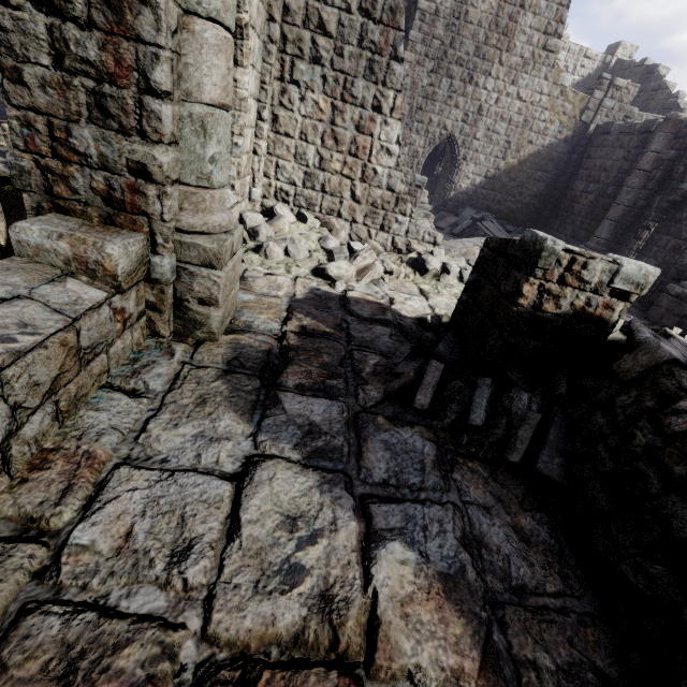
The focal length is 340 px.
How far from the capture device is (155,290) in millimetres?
3660

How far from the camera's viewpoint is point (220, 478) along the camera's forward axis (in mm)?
2680

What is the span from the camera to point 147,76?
2.75 meters

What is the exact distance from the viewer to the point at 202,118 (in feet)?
10.5

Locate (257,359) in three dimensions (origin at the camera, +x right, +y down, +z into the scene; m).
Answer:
(-1.04, 0.19, 4.12)

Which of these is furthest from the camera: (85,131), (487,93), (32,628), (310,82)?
(487,93)

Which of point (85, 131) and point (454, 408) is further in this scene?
point (454, 408)

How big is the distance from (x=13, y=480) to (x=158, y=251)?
2200mm

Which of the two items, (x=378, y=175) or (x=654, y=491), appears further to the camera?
(x=378, y=175)

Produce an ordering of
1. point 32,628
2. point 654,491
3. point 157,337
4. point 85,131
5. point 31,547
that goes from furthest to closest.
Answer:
point 157,337 > point 85,131 > point 654,491 > point 31,547 > point 32,628

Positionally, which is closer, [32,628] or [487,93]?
[32,628]

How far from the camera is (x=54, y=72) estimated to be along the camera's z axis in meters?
2.72

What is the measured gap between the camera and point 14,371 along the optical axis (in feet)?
7.01

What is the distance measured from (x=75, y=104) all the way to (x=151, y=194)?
31.9 inches

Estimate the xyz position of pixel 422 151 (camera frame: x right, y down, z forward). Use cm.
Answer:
(384, -933, 1673)

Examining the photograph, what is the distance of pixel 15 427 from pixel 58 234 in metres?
1.62

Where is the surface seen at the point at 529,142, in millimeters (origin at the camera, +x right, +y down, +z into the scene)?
(9039, -9769, 16672)

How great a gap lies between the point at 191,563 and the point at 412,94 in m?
18.4

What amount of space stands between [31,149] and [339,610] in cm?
437

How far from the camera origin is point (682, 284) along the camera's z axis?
412 inches

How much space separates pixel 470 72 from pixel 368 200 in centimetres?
1193

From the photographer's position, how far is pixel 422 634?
2.12 m

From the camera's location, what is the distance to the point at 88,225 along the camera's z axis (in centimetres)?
319
